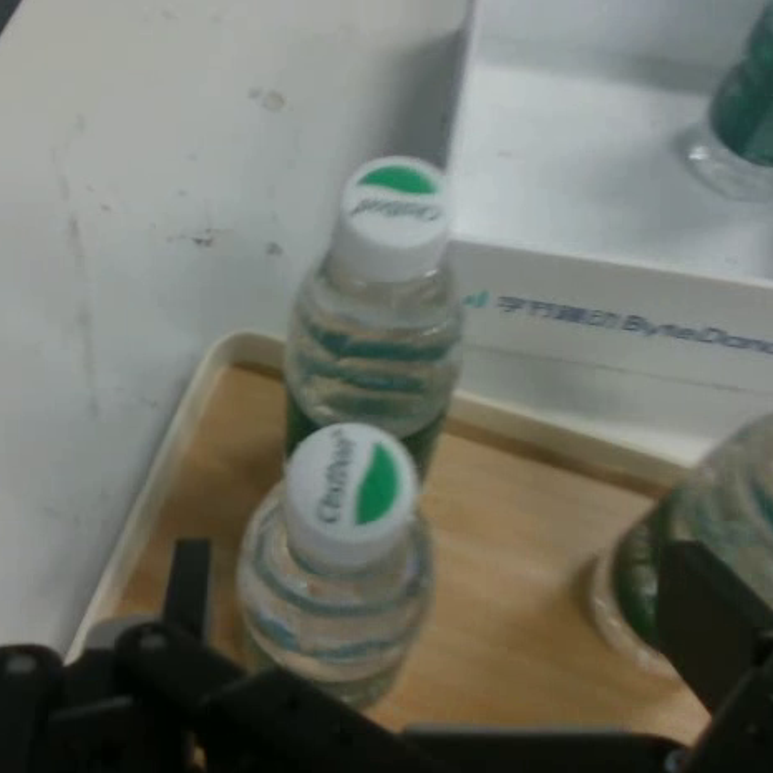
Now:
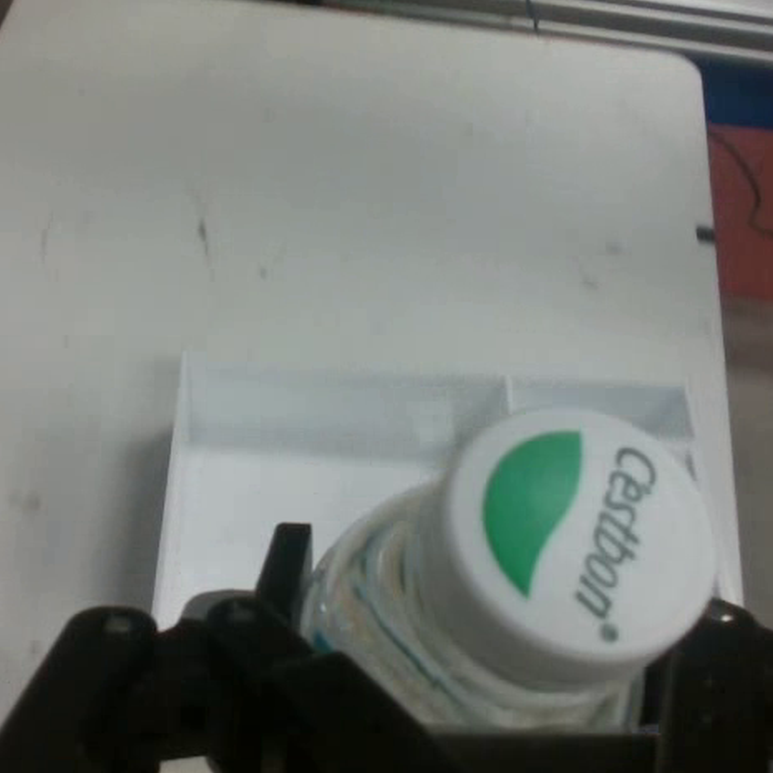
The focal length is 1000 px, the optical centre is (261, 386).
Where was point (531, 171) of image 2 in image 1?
out of view
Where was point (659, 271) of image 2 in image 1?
out of view
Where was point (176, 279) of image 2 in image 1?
out of view
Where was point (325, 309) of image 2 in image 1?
out of view
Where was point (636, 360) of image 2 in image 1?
out of view
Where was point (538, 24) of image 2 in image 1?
out of view
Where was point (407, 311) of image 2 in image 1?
out of view
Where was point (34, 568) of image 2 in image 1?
[258, 157]
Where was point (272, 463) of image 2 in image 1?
[546, 78]
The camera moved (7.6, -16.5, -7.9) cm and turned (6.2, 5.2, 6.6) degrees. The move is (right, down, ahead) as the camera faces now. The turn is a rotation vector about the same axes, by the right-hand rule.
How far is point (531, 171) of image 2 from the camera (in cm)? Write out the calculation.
In image 1: out of view, so can't triangulate
Depth by eye: about 77.0 cm
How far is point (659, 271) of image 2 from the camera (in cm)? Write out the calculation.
In image 1: out of view, so can't triangulate
Depth by eye: about 71.9 cm
